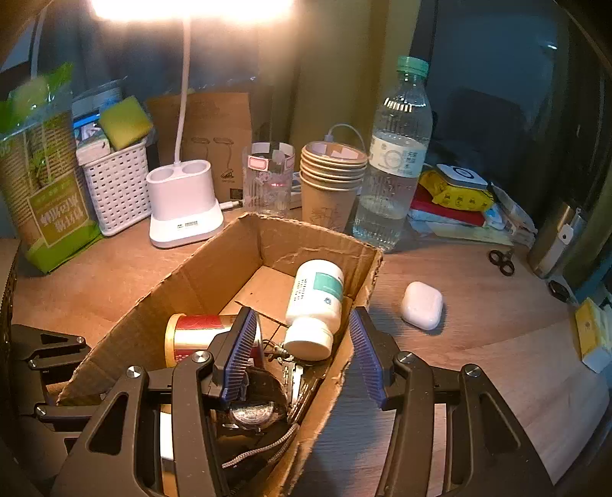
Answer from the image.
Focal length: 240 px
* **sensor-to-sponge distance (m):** 0.202
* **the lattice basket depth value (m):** 0.237
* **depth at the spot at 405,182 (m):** 0.226
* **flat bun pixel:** Not found.
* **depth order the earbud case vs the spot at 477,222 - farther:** spot at 477,222
